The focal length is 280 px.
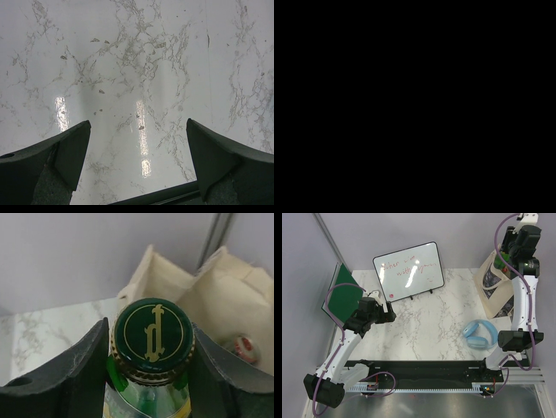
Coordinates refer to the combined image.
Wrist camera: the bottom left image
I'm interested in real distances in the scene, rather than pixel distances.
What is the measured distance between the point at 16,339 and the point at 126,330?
1.898ft

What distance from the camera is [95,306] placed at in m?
0.68

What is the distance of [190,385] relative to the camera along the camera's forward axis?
0.359 ft

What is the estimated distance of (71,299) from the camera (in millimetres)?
660

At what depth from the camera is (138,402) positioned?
129mm

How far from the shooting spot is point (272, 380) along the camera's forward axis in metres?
0.07

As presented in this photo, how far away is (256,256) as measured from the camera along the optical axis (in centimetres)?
44.6

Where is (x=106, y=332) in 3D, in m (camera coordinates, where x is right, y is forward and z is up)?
(-0.013, 0.126, -0.007)

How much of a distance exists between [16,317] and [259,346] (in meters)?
0.52

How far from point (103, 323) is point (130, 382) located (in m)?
0.04

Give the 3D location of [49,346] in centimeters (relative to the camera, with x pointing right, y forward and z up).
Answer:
(-19.1, 62.8, -6.7)

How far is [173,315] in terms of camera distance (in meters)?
0.12

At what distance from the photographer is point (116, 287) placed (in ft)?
2.15

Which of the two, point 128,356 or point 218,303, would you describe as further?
point 218,303

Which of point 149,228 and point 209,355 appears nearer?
point 209,355

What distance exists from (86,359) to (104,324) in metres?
0.05

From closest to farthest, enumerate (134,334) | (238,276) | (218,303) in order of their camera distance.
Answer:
(134,334) → (238,276) → (218,303)
